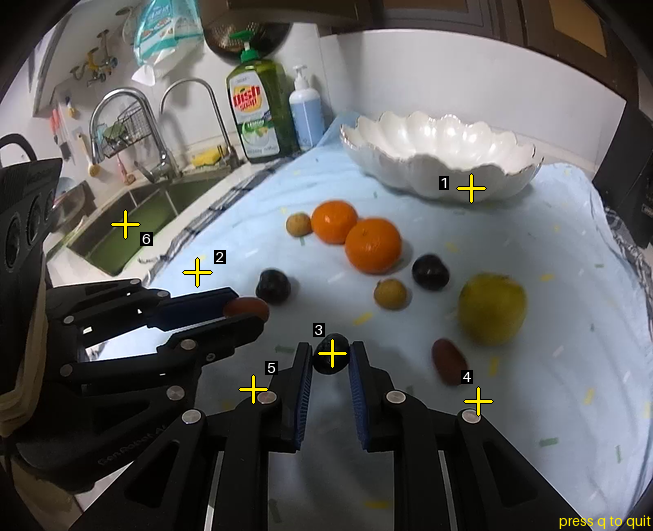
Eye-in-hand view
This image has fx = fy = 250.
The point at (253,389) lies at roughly 6 inches from the camera.
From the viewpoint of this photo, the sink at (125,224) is 21 inches away.
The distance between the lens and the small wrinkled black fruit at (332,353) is 5 inches.
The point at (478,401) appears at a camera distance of 5 inches.
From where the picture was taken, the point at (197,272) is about 9 inches away.
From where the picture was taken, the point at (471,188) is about 8 inches away.
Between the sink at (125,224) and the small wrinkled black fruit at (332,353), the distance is 29 inches.
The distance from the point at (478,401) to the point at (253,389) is 5 inches.
